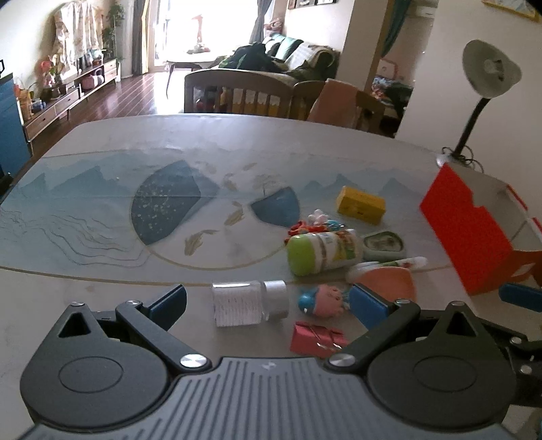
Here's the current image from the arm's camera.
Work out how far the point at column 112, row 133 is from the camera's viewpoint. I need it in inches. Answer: Close to 19.1 in.
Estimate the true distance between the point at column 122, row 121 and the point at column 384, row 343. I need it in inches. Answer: Around 27.1 in.
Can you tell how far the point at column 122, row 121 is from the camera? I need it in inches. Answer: Approximately 21.2 in.
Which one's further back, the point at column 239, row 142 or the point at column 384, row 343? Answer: Looks like the point at column 239, row 142.
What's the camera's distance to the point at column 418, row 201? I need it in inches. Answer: Around 17.4 in.
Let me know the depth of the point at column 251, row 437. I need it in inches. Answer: 1.3 in, roughly.
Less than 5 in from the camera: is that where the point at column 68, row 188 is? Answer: Nope
